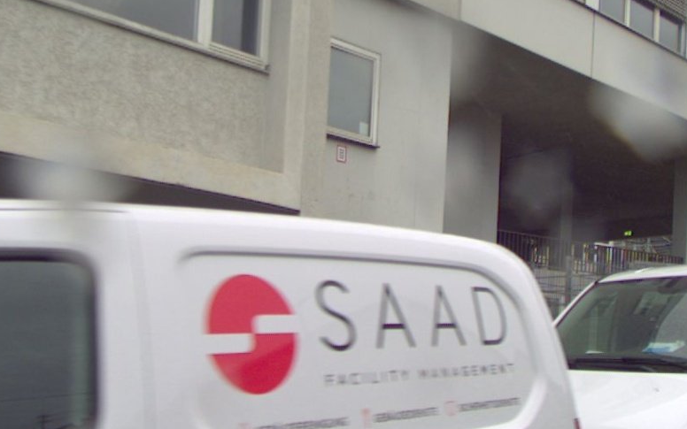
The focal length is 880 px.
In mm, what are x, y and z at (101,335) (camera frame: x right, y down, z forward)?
(-509, 244, 1802)

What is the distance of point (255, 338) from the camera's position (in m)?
1.99

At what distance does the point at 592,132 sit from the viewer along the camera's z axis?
76.6 feet

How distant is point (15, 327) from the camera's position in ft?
5.52

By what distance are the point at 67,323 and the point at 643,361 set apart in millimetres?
3924

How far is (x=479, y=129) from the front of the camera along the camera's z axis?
21045 millimetres

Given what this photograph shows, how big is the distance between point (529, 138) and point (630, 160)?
408cm

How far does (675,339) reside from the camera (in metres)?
5.47

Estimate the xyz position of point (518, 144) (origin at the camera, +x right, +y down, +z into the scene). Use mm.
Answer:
(4788, -1818, 24958)

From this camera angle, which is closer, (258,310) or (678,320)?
(258,310)

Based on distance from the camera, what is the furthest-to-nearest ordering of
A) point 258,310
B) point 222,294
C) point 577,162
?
point 577,162 → point 258,310 → point 222,294

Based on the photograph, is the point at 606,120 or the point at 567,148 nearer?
the point at 606,120

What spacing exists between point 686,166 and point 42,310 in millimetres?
25651

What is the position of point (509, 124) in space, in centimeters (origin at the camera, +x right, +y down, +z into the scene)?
(417, -215, 2294)

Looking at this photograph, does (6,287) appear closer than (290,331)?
Yes

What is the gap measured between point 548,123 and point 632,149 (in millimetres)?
3684

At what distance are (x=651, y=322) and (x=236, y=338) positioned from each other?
517 centimetres

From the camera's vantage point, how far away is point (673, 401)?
4.45 meters

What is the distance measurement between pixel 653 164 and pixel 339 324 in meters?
26.2

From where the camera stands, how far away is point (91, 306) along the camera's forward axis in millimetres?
1809

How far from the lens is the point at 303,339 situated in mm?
2122

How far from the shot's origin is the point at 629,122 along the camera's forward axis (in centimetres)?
2209

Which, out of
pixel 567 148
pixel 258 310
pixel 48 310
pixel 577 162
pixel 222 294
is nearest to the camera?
pixel 48 310
